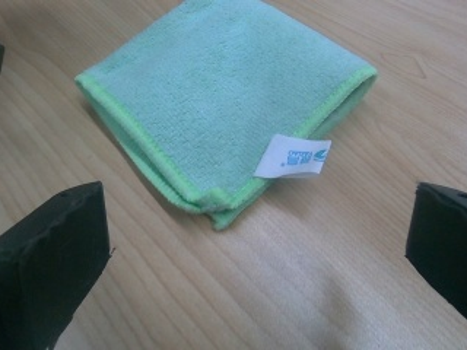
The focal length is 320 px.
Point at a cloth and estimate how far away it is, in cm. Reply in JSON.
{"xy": [219, 94], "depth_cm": 16.5}
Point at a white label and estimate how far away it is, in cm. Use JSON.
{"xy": [294, 156], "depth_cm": 14.2}
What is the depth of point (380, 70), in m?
0.198
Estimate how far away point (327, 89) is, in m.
0.158
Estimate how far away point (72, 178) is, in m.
0.170
